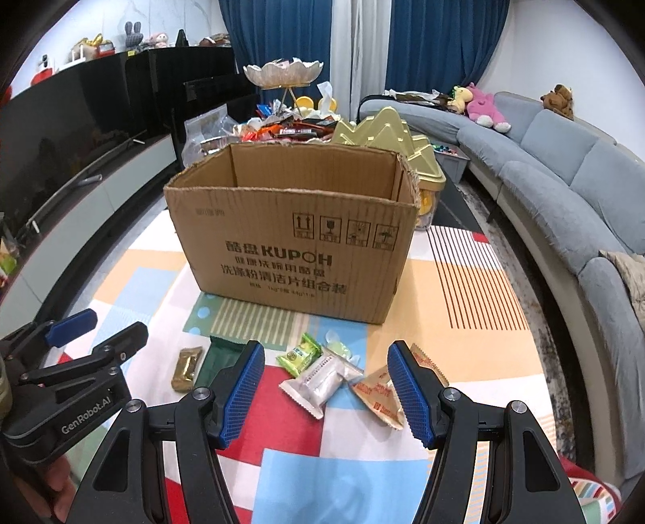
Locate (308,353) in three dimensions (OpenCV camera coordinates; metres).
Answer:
(-0.017, 0.073, 0.231)

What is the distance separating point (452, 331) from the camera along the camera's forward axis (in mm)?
263

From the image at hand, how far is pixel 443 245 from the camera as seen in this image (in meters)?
0.373

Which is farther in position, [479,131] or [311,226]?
[479,131]

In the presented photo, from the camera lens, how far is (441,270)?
33.4 cm

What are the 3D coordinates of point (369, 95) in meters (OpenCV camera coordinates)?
(0.402, -1.699, 1.842)

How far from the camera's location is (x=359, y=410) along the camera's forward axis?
0.675 feet

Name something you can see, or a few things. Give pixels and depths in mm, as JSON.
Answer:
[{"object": "cardboard box", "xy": [290, 237], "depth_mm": 199}]

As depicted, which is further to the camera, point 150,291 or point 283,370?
point 150,291

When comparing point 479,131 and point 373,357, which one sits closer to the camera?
point 373,357

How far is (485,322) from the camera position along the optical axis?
271 mm

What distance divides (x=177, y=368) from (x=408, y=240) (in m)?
0.252

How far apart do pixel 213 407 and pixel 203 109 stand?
2017 mm

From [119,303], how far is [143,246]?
0.133 m

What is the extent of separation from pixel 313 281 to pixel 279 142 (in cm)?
18.5

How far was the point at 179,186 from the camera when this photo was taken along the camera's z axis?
20.9 centimetres

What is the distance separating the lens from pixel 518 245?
3.317 ft

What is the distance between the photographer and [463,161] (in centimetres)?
131.4
